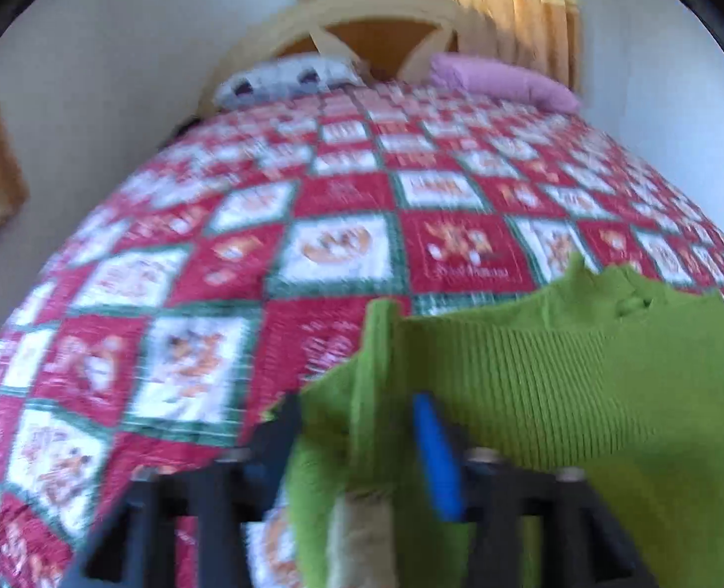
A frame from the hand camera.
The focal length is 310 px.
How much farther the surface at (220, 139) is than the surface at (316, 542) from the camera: 52.0 centimeters.
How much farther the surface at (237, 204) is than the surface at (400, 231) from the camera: 7.3 centimeters.
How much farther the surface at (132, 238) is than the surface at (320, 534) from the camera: 20.8 centimeters.
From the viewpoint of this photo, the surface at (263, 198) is 30.6 centimeters away.
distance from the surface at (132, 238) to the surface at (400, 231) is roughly 31.7 centimeters
